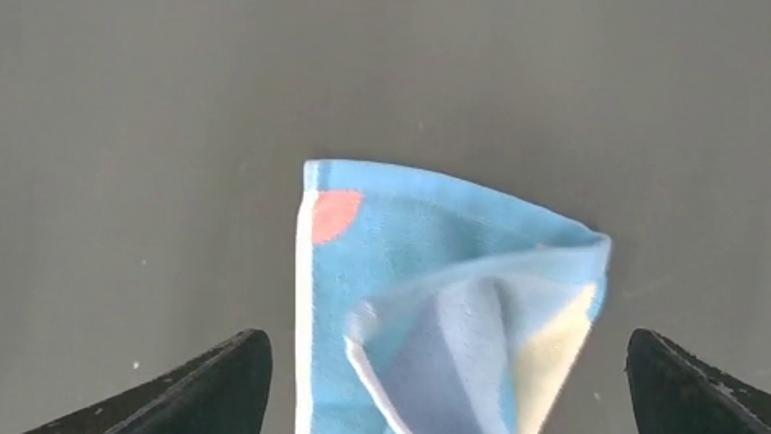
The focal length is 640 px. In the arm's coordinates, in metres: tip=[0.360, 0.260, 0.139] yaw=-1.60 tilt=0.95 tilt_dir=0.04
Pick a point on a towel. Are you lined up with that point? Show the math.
Towel: pixel (448, 301)
Spot straight below the gripper: (472, 329)
Gap right in the picture ≈ -0.009 m
Gap up in the picture ≈ 0.010 m
Picture right, in the arm's axes = (cos(yaw), sin(yaw)) = (cos(-1.60), sin(-1.60)) = (-0.029, -1.000)
Picture up, in the arm's axes = (-sin(yaw), cos(yaw)) = (1.000, -0.029)
Move = gap right × picture right + gap up × picture up = -0.009 × (-0.029, -1.000) + 0.010 × (1.000, -0.029) = (0.010, 0.009) m
Target = tip + move = (0.360, 0.260) + (0.010, 0.009) = (0.370, 0.269) m
Length of the move = √(0.010² + 0.009²) = 0.013 m
Lined up (within 0.02 m)? 0.013 < 0.02, so yes
